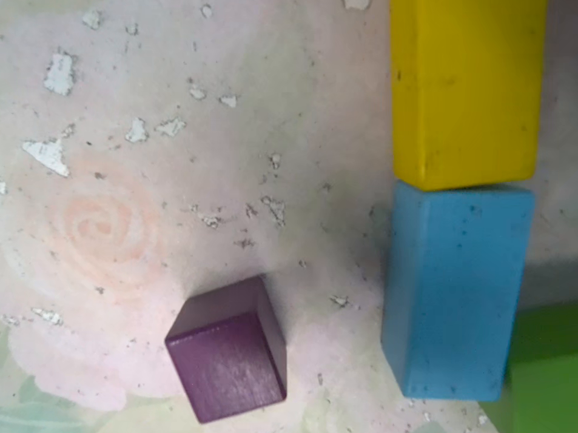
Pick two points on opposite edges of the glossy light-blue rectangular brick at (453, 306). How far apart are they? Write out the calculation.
Real size: about 5.7 cm
Opposite edges: (445, 398), (464, 189)
Size in the image = sqrt((464 - 445)^2 + (398 - 189)^2) = 210 px
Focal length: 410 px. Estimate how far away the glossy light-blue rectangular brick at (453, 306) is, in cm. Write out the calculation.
Depth = focal length * real size / size in the image = 410 * 5.7 / 210 = 11.1 cm
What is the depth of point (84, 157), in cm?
13.3
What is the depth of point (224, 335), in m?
0.117
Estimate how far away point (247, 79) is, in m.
0.124
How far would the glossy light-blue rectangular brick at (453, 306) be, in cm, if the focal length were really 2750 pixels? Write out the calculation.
Depth = focal length * real size / size in the image = 2750 * 5.7 / 210 = 74.6 cm
